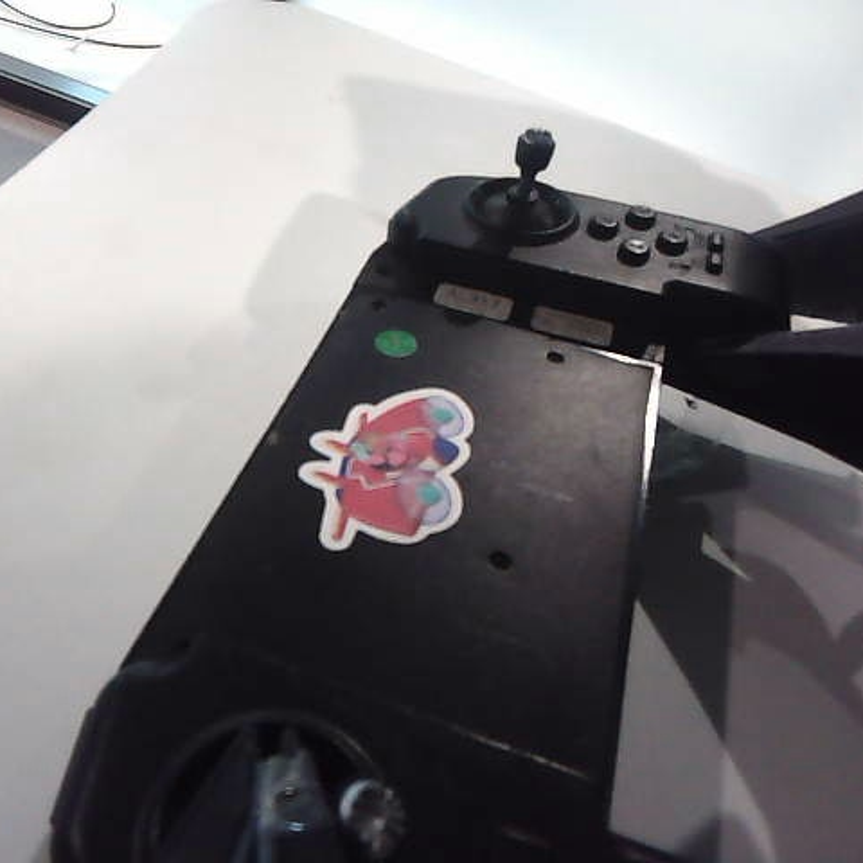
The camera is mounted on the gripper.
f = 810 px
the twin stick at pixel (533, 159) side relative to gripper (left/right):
Right.
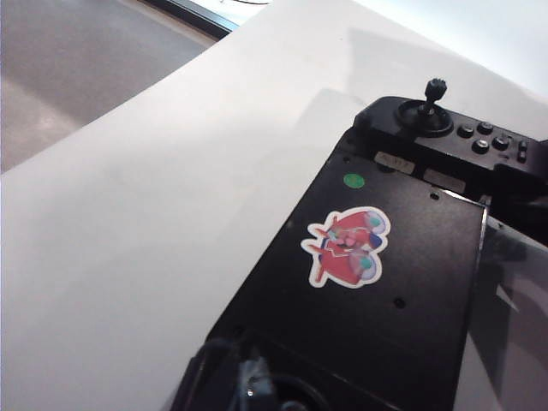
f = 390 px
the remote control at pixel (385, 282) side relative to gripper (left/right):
Right.
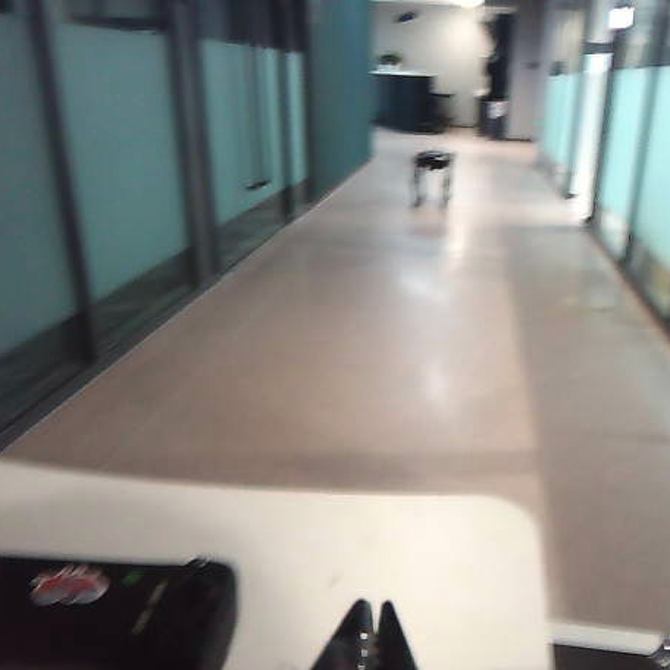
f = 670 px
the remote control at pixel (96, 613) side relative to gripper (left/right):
Left.
